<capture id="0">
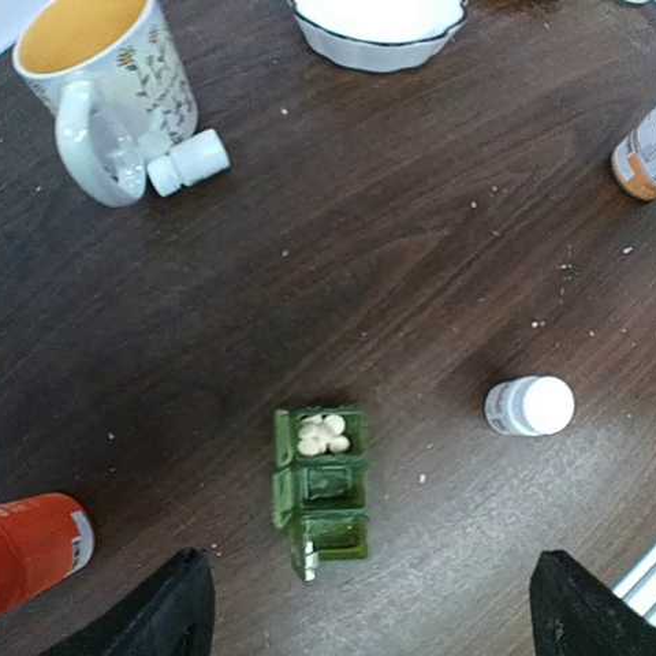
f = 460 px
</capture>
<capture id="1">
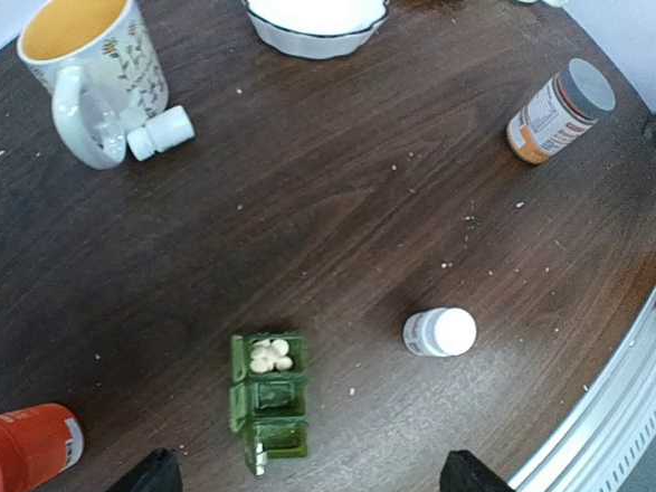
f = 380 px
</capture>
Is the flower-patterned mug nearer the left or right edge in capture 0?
Left
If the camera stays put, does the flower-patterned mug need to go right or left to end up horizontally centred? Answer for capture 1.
Right
